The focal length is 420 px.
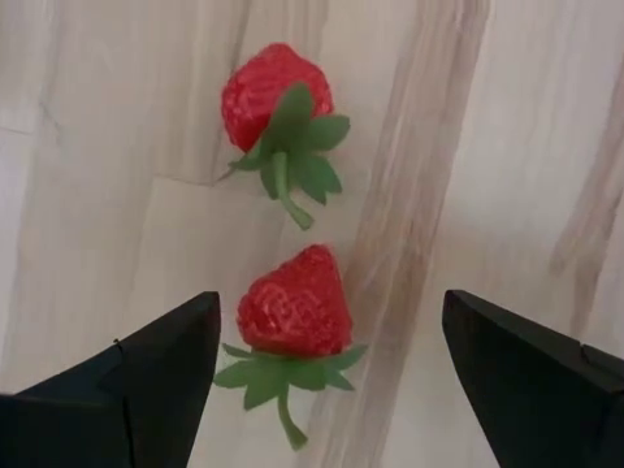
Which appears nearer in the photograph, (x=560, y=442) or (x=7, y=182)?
(x=560, y=442)

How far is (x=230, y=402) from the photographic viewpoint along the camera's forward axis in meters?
0.140

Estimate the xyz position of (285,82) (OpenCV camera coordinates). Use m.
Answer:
(-0.007, -0.037, 0.103)

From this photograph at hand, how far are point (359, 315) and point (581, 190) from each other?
0.074 m

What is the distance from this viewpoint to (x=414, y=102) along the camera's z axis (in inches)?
5.04

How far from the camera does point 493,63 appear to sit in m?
0.125

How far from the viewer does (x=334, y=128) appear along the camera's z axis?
0.352 feet

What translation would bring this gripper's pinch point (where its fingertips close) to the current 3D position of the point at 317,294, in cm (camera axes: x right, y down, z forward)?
(-0.3, -0.3, 0.1)

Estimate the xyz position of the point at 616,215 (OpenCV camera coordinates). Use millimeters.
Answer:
(87, -5, 123)

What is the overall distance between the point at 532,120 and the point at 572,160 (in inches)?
0.64

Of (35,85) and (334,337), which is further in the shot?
(35,85)

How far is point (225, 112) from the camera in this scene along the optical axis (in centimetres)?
10.9

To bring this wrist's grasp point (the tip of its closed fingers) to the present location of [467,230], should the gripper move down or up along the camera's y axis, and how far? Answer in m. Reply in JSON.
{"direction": "up", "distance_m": 0.020}

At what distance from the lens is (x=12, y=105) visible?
5.66 inches

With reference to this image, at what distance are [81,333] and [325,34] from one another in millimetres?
131

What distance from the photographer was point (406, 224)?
130 millimetres

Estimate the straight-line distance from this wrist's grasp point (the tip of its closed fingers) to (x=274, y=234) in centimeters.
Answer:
3.6

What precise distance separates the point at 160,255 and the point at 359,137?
0.076 meters

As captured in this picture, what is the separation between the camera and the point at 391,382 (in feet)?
0.438

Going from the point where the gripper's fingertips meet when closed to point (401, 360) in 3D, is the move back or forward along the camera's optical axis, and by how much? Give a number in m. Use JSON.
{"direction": "forward", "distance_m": 0.023}

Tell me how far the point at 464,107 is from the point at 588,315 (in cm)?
7.1

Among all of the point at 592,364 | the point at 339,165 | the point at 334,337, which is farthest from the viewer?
the point at 339,165

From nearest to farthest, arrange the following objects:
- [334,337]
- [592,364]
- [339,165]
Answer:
[592,364] < [334,337] < [339,165]

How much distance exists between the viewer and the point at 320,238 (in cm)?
13.4

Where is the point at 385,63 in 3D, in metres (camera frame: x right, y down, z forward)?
(0.022, -0.052, 0.128)

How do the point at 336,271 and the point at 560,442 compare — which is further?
the point at 336,271

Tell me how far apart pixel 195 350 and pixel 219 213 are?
6.2 centimetres
